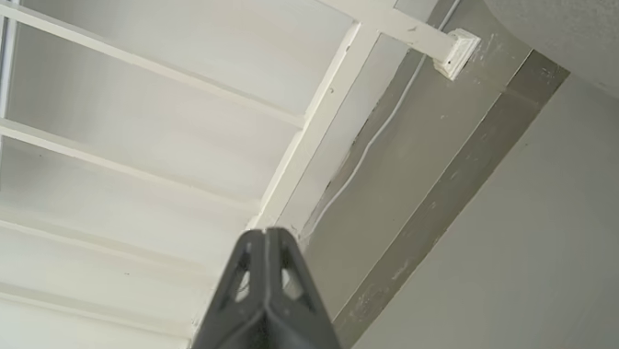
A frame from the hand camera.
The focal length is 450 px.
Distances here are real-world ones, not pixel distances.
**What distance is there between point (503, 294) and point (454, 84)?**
Roughly 33.1 cm.

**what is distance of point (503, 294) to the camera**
Roughly 62.0 cm.

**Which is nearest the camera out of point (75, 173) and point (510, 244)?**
Point (510, 244).

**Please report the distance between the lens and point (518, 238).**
Roughly 63.2 cm.

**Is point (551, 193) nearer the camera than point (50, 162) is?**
Yep.

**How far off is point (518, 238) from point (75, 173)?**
Roughly 89.7 cm.

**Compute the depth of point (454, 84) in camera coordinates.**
Roughly 75.7 cm.

